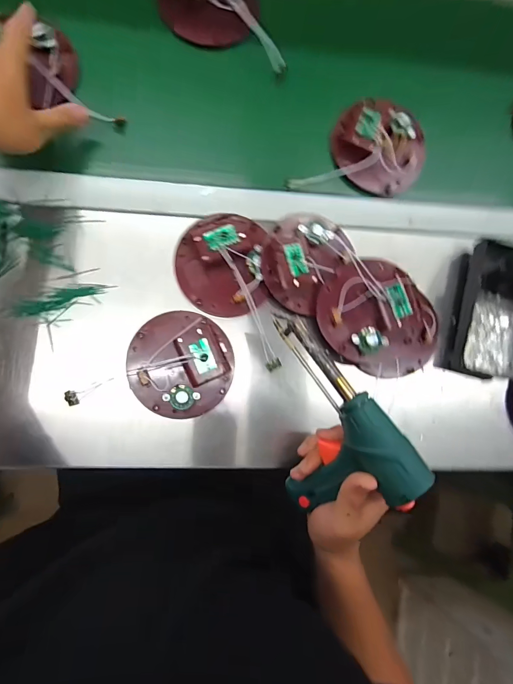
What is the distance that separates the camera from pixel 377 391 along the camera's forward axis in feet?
1.476

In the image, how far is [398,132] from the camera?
0.472m

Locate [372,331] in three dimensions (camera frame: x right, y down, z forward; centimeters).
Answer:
(12.8, -0.7, 39.3)

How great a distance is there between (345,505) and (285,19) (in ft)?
2.047

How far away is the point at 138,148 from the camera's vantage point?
53.7 centimetres

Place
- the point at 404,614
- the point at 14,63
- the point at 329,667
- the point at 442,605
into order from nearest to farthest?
1. the point at 329,667
2. the point at 14,63
3. the point at 442,605
4. the point at 404,614

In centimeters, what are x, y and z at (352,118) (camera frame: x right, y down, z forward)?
(11.4, -26.8, 45.7)

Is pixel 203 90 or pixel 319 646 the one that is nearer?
pixel 319 646

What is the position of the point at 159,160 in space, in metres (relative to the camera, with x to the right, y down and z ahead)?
(-0.159, -0.281, 0.560)

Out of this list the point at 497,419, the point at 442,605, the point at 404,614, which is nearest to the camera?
the point at 497,419

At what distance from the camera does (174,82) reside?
51.6 centimetres

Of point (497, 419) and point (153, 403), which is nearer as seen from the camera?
point (153, 403)

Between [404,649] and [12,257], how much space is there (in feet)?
4.597

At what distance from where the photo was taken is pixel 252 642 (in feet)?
0.992

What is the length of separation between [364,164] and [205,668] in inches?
22.87

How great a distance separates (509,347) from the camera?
17.22 inches

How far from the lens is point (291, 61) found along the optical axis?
0.547 metres

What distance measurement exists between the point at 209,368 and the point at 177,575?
0.726 feet

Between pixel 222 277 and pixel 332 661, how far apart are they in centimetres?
40.3

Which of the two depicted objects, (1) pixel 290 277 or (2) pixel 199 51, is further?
(2) pixel 199 51

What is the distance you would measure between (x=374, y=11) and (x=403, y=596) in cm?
140.0

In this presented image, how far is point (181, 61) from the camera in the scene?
0.505 metres

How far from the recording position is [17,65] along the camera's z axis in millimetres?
327
